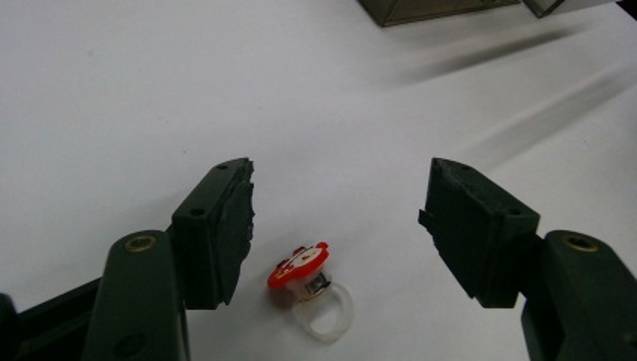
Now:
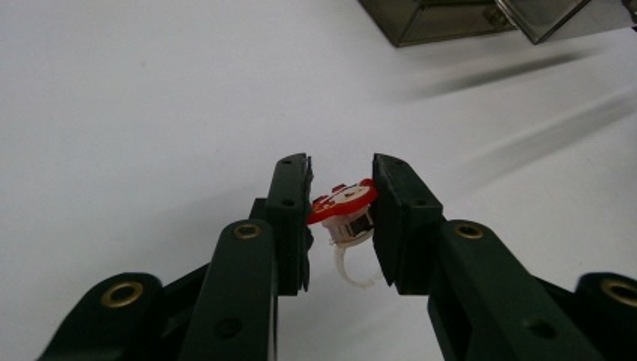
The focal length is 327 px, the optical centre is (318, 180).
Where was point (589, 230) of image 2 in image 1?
[591, 217]
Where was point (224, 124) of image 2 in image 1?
[191, 119]
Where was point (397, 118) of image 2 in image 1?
[386, 105]
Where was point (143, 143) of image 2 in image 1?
[93, 147]
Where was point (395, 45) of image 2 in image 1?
[381, 25]
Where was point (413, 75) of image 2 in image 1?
[401, 58]
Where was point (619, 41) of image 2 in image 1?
[605, 16]
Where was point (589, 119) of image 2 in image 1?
[583, 99]
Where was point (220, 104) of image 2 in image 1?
[185, 97]
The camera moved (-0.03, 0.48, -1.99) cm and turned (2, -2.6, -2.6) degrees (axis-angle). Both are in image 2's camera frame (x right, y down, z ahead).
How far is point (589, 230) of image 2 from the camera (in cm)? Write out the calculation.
Match in image 1: (591, 217)
Lens distortion: small
Corrected for the turn = (591, 217) rotated by (-2, 2.6, 2.6) degrees = (616, 244)
Shift in x = 616 − 589 = 27 px
Pixels from centre = 616 − 318 = 298 px
Depth = (focal length × move right − pixels from centre × move ahead) ÷ shift = (327 × (-0.03) − 298 × (-1.99)) ÷ 27 = (-9.81 − (-593.02)) ÷ 27 = 583.21 ÷ 27 = 21.6 cm
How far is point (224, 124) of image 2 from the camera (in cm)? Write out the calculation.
Match in image 1: (191, 119)
Lens distortion: small
Corrected for the turn = (191, 119) rotated by (-2, 2.6, 2.6) degrees = (211, 126)
Shift in x = 211 − 224 = -13 px
Pixels from centre = 211 − 318 = -107 px
Depth = (focal length × move right − pixels from centre × move ahead) ÷ shift = (327 × (-0.03) − (-107) × (-1.99)) ÷ (-13) = (-9.81 − 212.93) ÷ (-13) = -222.74 ÷ (-13) = 17.1 cm
